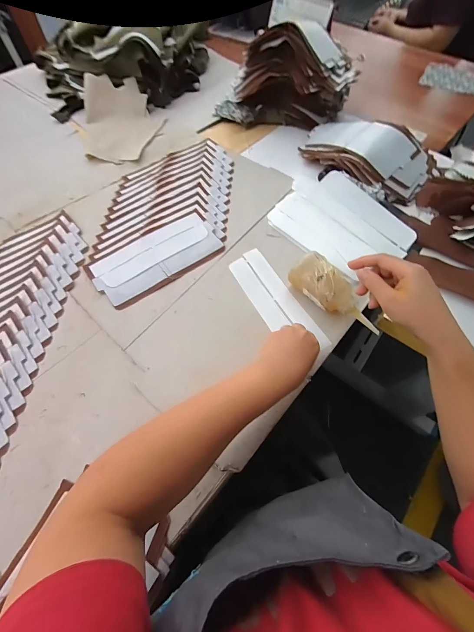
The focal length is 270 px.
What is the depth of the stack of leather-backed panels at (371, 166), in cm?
62.1
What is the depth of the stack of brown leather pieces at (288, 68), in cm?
68.6
